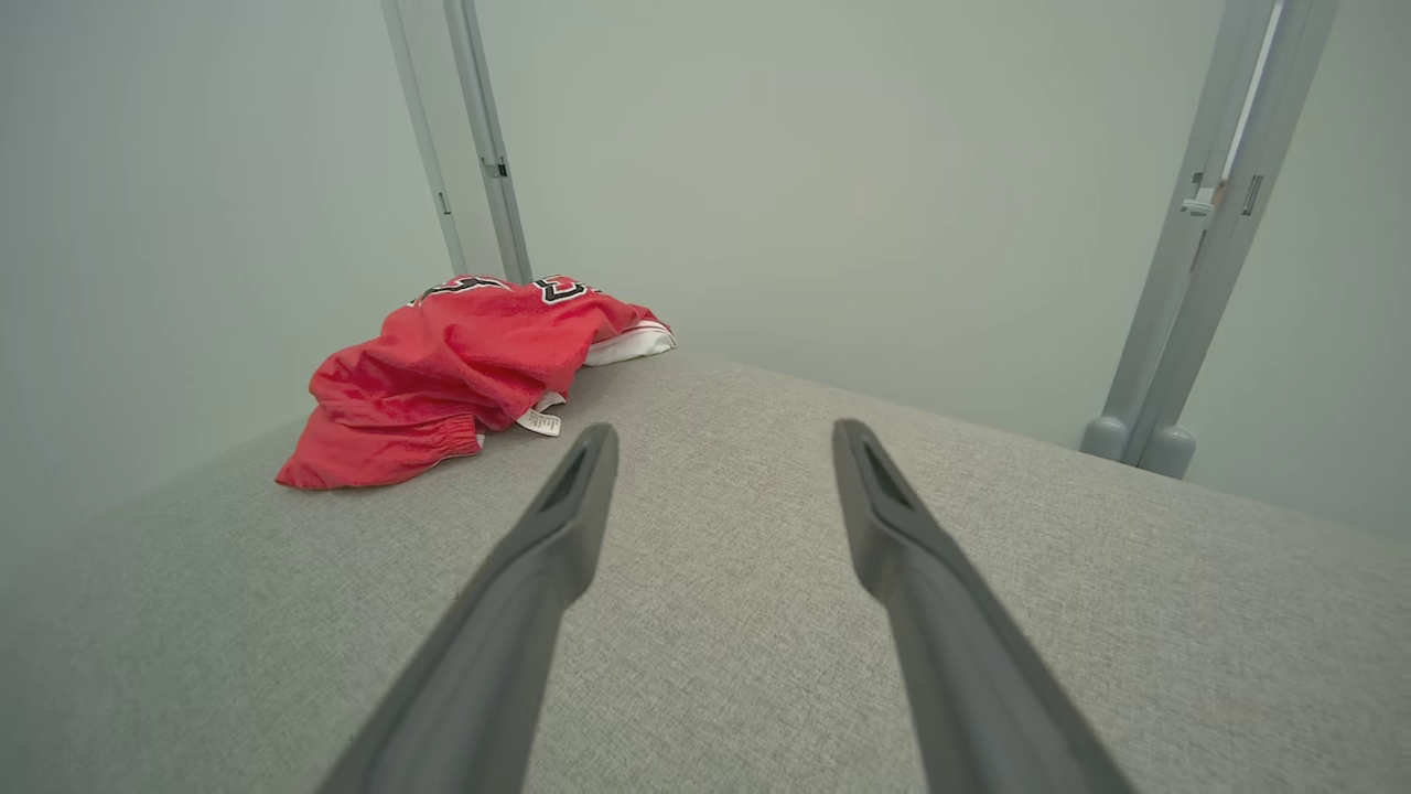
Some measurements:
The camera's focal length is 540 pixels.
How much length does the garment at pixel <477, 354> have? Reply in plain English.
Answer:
9.4 in, roughly.
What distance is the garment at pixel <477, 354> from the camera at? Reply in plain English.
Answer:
13.5 in or so.
